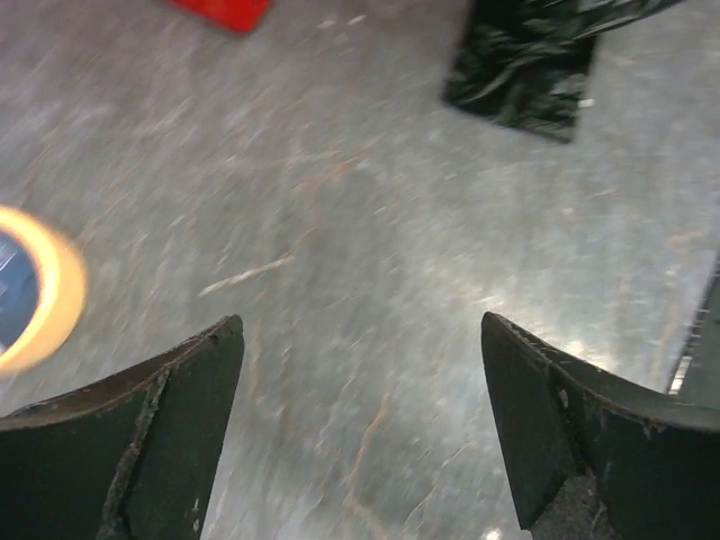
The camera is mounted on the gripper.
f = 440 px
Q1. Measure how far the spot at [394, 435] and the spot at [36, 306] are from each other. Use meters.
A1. That's roughly 0.245 meters.

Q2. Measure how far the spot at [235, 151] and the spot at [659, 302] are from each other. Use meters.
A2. That's roughly 0.347 meters.

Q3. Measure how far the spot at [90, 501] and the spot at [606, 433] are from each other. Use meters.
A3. That's roughly 0.083 meters.

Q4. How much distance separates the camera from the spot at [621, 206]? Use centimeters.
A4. Somewhere near 35.1 centimeters.

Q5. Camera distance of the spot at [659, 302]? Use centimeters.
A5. It's about 33.7 centimeters away.

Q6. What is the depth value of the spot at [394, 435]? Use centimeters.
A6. That's 30.6 centimeters.

